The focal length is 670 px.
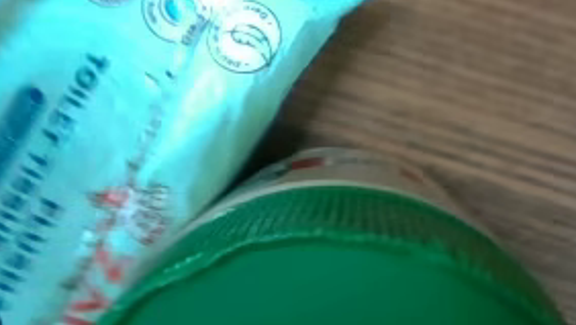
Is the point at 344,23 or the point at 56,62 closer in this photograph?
the point at 56,62

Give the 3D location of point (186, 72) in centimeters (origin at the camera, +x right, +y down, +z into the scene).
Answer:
(-1.9, -1.7, 12.6)

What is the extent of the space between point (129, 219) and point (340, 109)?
5.2 centimetres

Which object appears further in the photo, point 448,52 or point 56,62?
point 448,52

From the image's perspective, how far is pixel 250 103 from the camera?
0.129m

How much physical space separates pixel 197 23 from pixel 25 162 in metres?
0.042

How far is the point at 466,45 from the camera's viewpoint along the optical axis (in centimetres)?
14.5

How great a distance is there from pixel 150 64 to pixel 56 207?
0.032 meters

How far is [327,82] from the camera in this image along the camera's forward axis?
149mm

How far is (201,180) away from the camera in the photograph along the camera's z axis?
0.130 metres

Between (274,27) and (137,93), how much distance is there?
2.9cm

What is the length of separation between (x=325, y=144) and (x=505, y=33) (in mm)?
47

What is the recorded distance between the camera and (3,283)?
128 mm

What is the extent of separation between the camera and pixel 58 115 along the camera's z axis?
12.5 centimetres

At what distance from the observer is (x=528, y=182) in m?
0.147

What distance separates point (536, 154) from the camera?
14.6 cm

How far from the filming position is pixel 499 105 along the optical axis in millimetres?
146

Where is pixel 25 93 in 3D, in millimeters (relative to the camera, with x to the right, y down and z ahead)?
(-50, -13, 124)

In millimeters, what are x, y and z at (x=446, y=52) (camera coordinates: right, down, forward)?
(35, -25, 146)
